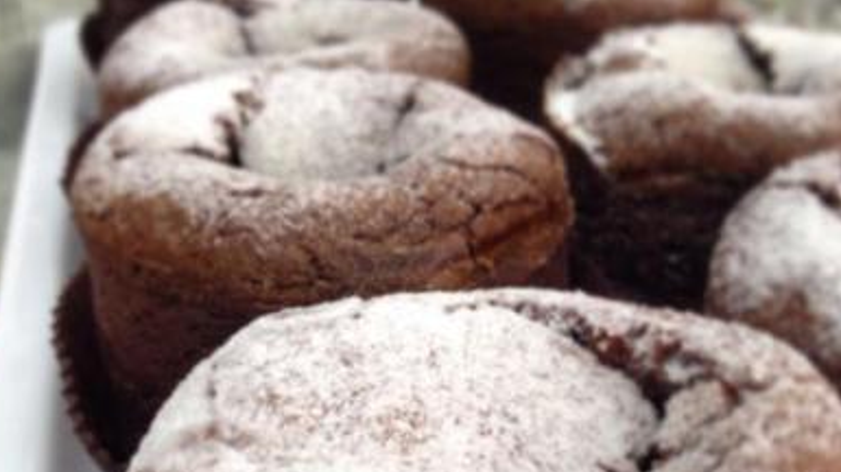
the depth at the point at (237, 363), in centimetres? About 25.6 cm.
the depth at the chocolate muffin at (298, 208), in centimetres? About 29.1 cm.
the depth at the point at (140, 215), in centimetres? About 29.8 cm.
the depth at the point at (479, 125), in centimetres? About 31.2 cm.
